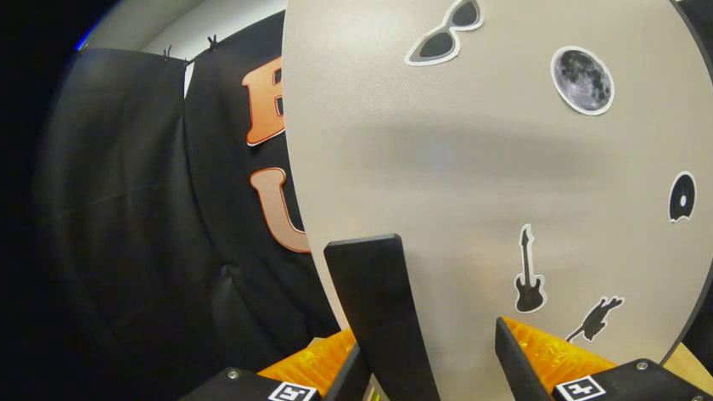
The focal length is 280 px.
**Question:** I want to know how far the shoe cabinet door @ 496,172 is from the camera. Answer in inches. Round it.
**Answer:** 5 in

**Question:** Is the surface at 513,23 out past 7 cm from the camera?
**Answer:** yes

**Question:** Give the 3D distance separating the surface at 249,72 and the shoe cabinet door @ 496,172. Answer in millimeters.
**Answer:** 897 mm

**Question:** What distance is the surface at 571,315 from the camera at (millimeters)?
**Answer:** 120 mm

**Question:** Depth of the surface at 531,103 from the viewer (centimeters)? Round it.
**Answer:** 11 cm

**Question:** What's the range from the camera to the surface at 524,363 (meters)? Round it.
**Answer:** 0.08 m

